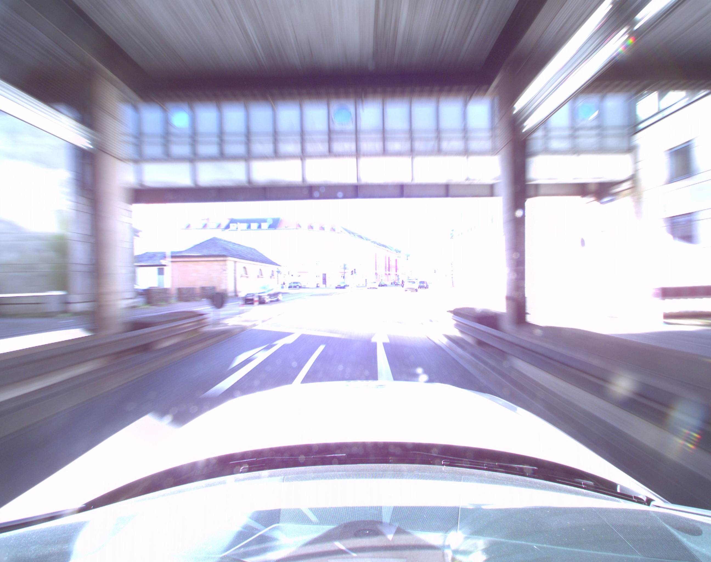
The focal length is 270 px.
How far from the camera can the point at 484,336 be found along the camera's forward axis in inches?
199

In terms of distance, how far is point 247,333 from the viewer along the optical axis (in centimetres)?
802

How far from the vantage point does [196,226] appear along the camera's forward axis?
69497mm

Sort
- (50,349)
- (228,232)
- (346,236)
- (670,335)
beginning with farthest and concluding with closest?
(346,236), (228,232), (670,335), (50,349)

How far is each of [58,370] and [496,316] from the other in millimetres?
7069

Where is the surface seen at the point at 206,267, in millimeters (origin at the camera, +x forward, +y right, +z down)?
(23331, -13472, -1051)

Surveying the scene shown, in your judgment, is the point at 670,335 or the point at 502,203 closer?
the point at 502,203

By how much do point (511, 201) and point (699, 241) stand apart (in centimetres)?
1036

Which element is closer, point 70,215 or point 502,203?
point 502,203

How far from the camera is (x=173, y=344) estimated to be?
607cm

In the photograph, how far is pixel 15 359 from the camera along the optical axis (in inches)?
129

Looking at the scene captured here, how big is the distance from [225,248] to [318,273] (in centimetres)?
4626

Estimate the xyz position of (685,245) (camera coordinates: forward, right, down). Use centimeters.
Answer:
(993, 1211, -125)

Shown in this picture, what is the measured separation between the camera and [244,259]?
87.0 feet

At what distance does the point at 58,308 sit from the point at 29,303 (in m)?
1.65

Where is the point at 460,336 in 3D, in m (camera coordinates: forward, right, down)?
(6.40, 2.39, 1.34)

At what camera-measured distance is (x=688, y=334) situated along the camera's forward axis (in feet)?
18.9

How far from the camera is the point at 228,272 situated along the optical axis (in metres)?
23.6

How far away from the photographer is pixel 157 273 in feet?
112

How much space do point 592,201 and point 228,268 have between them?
2582 centimetres

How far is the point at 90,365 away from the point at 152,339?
1198 millimetres

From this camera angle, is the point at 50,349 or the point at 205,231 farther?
the point at 205,231

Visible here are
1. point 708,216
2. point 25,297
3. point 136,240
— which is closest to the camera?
point 708,216
